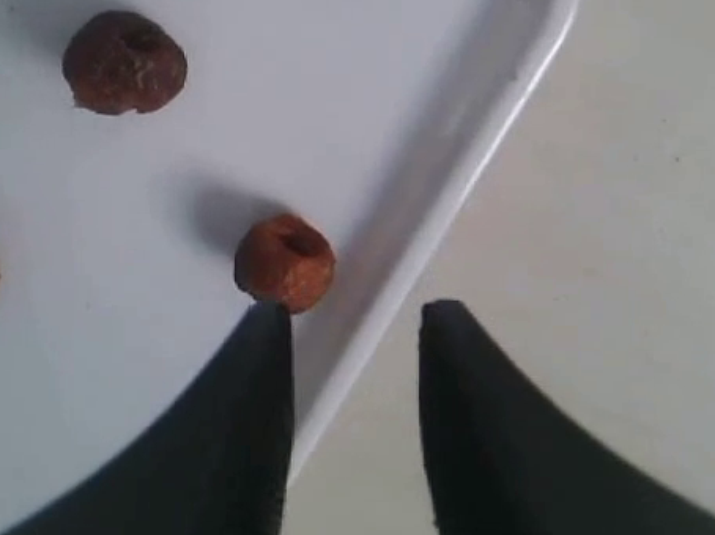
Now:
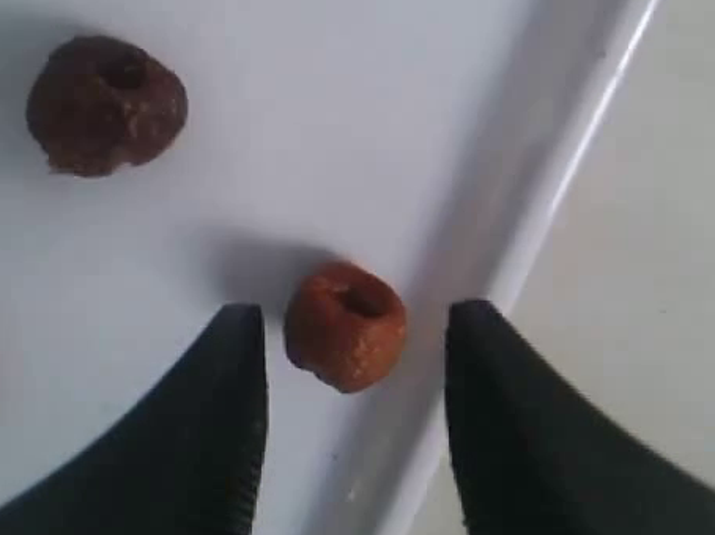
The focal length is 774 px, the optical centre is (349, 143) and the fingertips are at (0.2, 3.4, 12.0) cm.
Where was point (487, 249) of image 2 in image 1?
[408, 218]
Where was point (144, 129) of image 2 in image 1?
[148, 82]
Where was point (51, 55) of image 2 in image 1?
[88, 20]
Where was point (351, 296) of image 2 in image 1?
[291, 239]
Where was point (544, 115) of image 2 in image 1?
[462, 119]
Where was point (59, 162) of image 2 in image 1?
[81, 100]
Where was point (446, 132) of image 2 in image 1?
[387, 120]
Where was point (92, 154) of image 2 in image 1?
[107, 97]
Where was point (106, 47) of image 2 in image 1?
[131, 20]
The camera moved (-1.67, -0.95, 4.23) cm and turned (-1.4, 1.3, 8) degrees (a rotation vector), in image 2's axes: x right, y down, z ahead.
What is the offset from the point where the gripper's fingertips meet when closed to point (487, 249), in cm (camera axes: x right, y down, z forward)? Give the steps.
Same point in image 1: (408, 218)
Lens distortion: small
With the camera's turn undone = (408, 218) rotated by (1.4, -1.3, -8) degrees = (399, 191)
Shift in x = 399 − 487 = -88 px
Pixels from centre = 399 − 349 = 50 px
Depth = (focal length × move right − pixels from centre × move ahead) ÷ shift = (774 × (-1.67) − 50 × 4.23) ÷ (-88) = (-1292.58 − 211.5) ÷ (-88) = -1504.08 ÷ (-88) = 17.1 cm
Right of the camera = (x − centre x) × depth ÷ focal length = (487 − 349) × 17.1 ÷ 774 = 3.0 cm
Down from the camera = (y − centre y) × depth ÷ focal length = (249 − 143) × 17.1 ÷ 774 = 2.3 cm
Offset = (right, down, depth) − fingertips = (3.0, 2.3, 17.1) − (0.2, 3.4, 12.0) = (2.8, -1.1, 5.1) cm
If I closed now, would that point be between the fingertips? no
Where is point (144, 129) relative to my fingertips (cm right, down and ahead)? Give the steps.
Same point in image 1: (148, 82)
Lens distortion: small
With the camera's turn undone = (148, 82) rotated by (1.4, -1.3, -8) degrees = (121, 93)
Shift in y = 93 − 129 = -36 px
Pixels from centre = 93 − 143 = -50 px
Depth = (focal length × move down − pixels from centre × move ahead) ÷ shift = (774 × (-0.95) − (-50) × 4.23) ÷ (-36) = (-735.3 − (-211.5)) ÷ (-36) = -523.8 ÷ (-36) = 14.5 cm
Right of the camera = (x − centre x) × depth ÷ focal length = (144 − 349) × 14.5 ÷ 774 = -3.8 cm
Down from the camera = (y − centre y) × depth ÷ focal length = (129 − 143) × 14.5 ÷ 774 = -0.3 cm
Offset = (right, down, depth) − fingertips = (-3.8, -0.3, 14.5) − (0.2, 3.4, 12.0) = (-4.0, -3.7, 2.5) cm
If I closed now, would that point be between the fingertips? no
